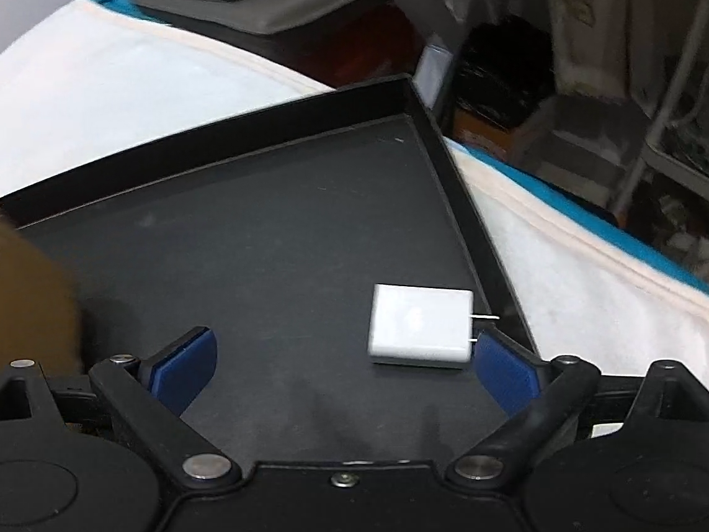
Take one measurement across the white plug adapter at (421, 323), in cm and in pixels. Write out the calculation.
Real span ≈ 3.5 cm
Endpoints: (418, 365), (424, 287)
Span in the image = √((424 − 418)² + (365 − 287)²) = 78 px
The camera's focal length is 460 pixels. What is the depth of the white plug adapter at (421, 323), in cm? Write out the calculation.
Depth = focal length × real span / span in the image = 460 × 3.5 / 78 = 20.6 cm
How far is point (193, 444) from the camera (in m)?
0.061
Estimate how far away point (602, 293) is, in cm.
20.3
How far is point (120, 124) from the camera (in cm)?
33.9
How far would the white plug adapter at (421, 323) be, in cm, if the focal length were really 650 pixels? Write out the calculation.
Depth = focal length × real span / span in the image = 650 × 3.5 / 78 = 29.2 cm
